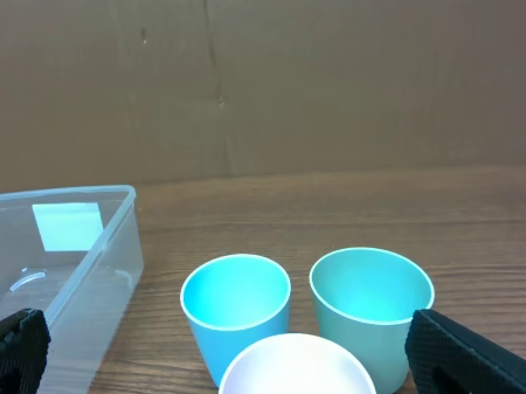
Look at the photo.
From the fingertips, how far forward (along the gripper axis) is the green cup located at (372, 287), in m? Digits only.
0.166
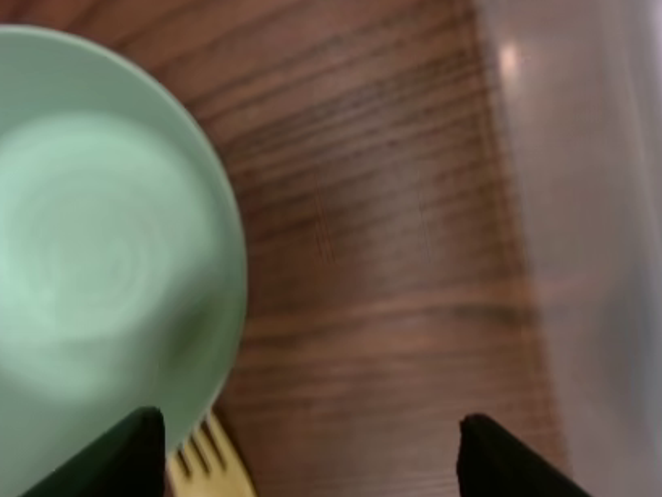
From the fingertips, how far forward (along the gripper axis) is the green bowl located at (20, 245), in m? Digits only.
0.086
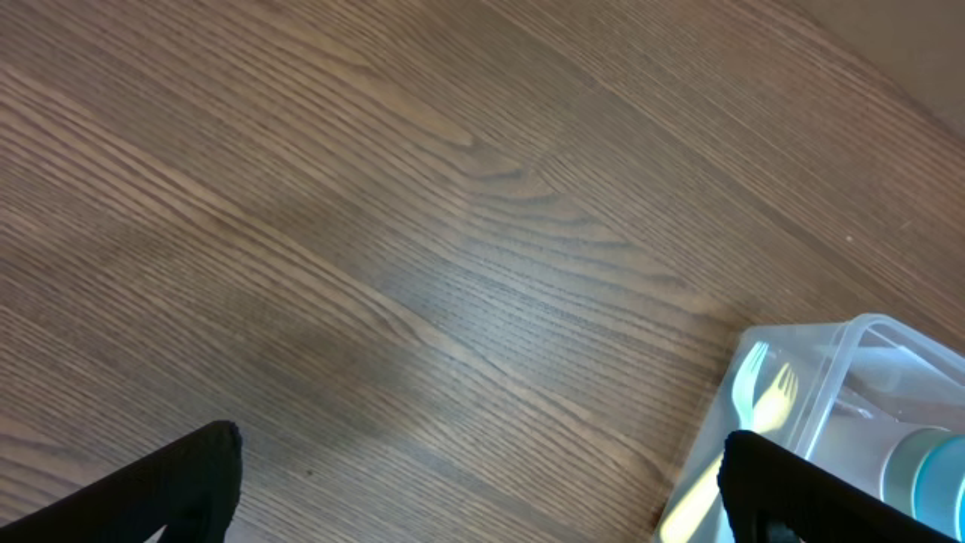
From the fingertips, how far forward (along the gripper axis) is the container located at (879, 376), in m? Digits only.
0.207
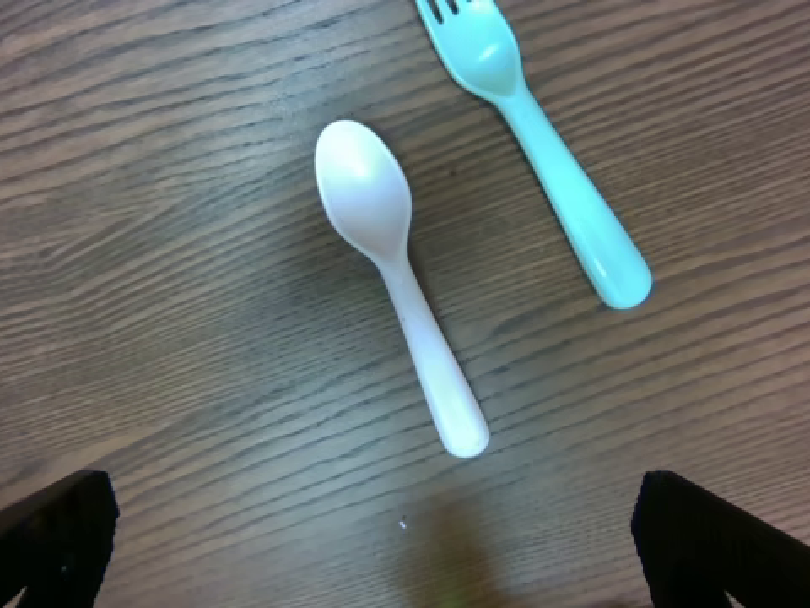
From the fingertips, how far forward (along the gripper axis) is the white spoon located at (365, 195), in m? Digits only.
0.129
